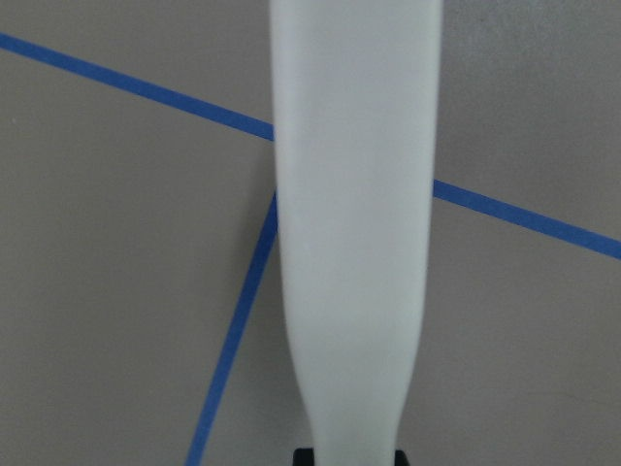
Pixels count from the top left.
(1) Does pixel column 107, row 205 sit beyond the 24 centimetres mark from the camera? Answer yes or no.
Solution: yes
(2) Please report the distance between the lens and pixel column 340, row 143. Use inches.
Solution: roughly 5.9 inches
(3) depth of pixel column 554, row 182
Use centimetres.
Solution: roughly 26.3 centimetres
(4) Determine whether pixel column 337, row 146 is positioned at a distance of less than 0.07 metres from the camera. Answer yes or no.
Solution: no
